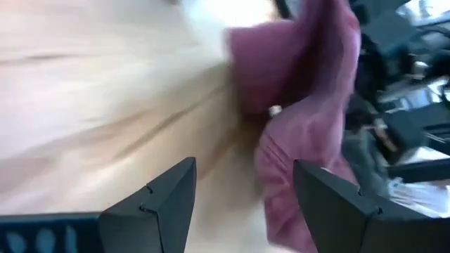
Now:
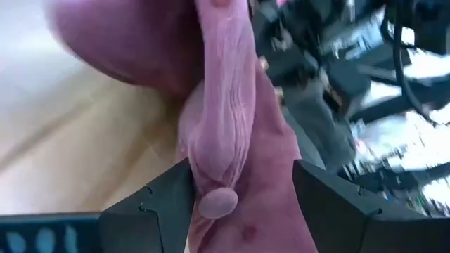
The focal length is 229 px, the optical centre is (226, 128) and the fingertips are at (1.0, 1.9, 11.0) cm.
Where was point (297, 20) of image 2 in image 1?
[366, 71]
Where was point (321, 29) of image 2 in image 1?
[385, 83]
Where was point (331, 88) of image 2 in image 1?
[387, 135]
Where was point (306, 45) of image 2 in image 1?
[368, 94]
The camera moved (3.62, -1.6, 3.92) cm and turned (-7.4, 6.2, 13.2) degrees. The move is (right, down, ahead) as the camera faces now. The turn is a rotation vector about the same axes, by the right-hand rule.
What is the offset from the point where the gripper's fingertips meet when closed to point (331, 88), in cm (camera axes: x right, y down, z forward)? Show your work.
Same point in image 1: (387, 135)
Lens distortion: small, but the point shifts too little to triangulate reliably
Estimated depth ≈ 20.1 cm
Right of the camera = (x − centre x) × depth / focal length = (331 − 226) × 20.1 / 229 = 9.2 cm
Down from the camera = (y − centre y) × depth / focal length = (88 − 128) × 20.1 / 229 = -3.5 cm
From the fingertips = (right, down, depth) − fingertips = (9.2, -3.5, 20.1) − (1.0, 1.9, 11.0) = (8.2, -5.4, 9.1) cm
Between the fingers? no
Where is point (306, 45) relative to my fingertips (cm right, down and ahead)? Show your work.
Same point in image 1: (368, 94)
Lens distortion: small
With the camera's turn undone = (368, 94) rotated by (7.4, -6.2, -13.2) degrees = (326, 38)
Parallax in x = 326 − 306 = 20 px
Pixels from centre = 326 − 226 = 100 px
Depth = (focal length × move right − pixels from centre × move ahead) / parallax = (229 × 3.62 − 100 × 3.92) / 20 = (828.98 − 392) / 20 = 436.98 / 20 = 21.8 cm
Right of the camera ≈ 7.7 cm
Down from the camera ≈ -8.1 cm
From the fingertips = (right, down, depth) − fingertips = (7.7, -8.1, 21.8) − (1.0, 1.9, 11.0) = (6.7, -10.0, 10.8) cm
Between the fingers? no
